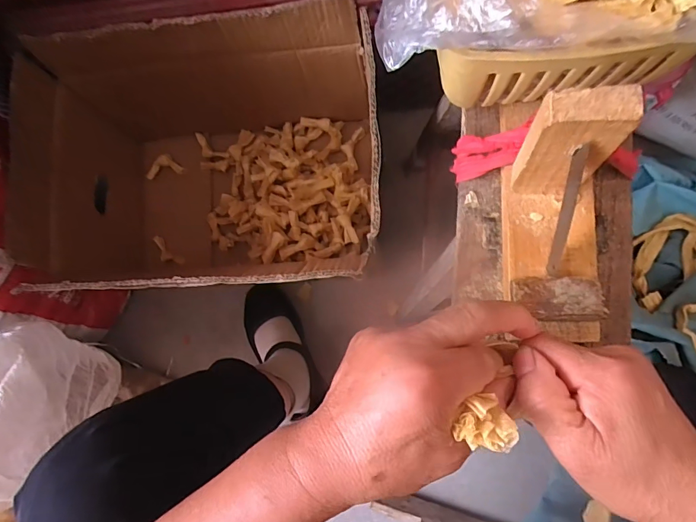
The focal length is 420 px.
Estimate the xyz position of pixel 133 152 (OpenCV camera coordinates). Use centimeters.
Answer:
(-37.0, -18.6, 71.8)

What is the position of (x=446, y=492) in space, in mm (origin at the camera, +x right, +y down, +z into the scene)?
(151, 354, 622)

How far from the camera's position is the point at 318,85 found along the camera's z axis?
2.051 ft

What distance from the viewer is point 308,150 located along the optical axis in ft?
2.363

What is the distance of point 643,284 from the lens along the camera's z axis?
58.2cm

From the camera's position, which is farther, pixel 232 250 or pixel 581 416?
pixel 232 250

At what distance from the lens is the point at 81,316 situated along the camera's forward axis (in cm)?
67.9

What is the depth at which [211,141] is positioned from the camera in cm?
74.6

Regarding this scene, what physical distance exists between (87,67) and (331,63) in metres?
0.324

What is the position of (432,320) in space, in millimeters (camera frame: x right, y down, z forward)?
(42, 30, 206)

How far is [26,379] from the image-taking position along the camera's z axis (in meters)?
0.396

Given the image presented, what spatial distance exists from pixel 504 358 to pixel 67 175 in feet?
2.050

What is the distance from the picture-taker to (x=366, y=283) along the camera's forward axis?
0.680 metres

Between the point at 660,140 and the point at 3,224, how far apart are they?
86.4cm

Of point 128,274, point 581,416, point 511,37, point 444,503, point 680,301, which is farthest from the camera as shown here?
point 128,274

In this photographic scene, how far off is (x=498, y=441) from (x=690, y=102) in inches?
22.31

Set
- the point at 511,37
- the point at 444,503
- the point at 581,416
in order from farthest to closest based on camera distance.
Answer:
the point at 444,503 > the point at 511,37 > the point at 581,416

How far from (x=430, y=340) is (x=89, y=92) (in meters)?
0.644

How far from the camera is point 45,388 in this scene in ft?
1.358

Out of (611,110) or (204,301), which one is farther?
(204,301)

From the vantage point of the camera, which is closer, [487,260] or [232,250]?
[487,260]

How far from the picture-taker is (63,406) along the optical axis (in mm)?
437

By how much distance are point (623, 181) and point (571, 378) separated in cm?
19.0
